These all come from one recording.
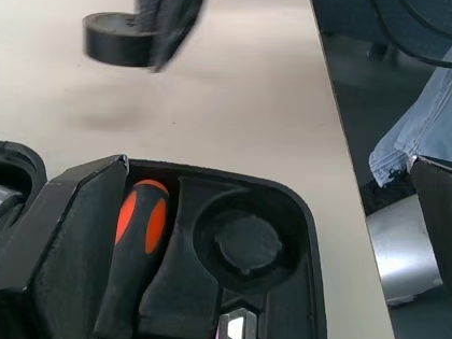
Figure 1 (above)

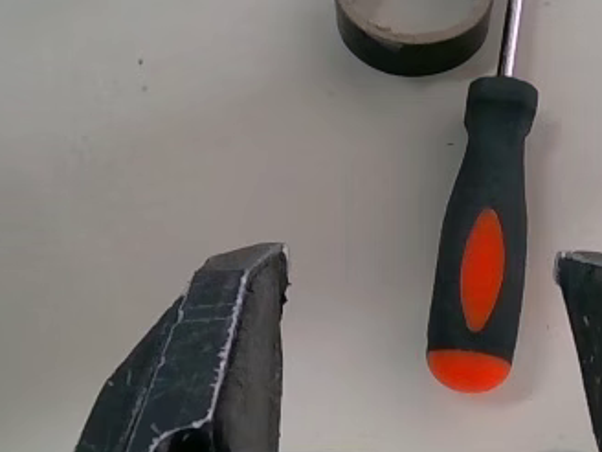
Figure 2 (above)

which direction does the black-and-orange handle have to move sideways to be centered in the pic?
left
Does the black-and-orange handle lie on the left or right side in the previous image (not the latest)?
left
